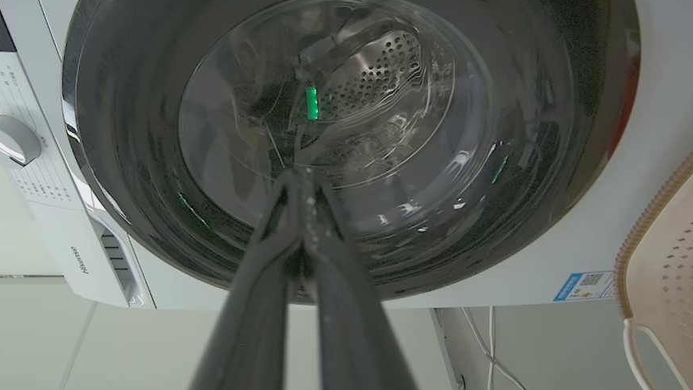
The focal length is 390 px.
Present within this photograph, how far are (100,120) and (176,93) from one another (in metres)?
0.069

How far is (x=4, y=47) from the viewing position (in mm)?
306

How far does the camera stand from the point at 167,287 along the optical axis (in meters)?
0.498

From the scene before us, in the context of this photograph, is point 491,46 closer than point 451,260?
Yes

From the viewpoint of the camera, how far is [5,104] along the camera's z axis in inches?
13.49

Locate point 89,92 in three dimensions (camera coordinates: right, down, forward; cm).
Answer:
(-20.3, -8.1, 28.3)

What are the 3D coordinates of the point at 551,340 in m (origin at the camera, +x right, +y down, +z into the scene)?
(0.420, 0.299, 0.899)

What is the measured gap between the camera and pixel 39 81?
1.068 feet

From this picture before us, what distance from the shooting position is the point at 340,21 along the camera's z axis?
0.972 feet

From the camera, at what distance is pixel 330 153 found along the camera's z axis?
428 millimetres

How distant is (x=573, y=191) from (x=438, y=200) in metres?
0.126

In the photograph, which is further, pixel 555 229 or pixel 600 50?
pixel 555 229

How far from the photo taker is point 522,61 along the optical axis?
0.317m

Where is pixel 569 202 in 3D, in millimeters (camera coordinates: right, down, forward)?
(216, 6, 416)

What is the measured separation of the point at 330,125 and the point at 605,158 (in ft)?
0.840

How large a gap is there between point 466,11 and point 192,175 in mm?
286

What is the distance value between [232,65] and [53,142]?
222mm

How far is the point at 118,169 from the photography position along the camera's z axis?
339mm

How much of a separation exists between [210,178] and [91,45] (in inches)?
7.06

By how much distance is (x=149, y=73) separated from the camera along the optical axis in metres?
0.283
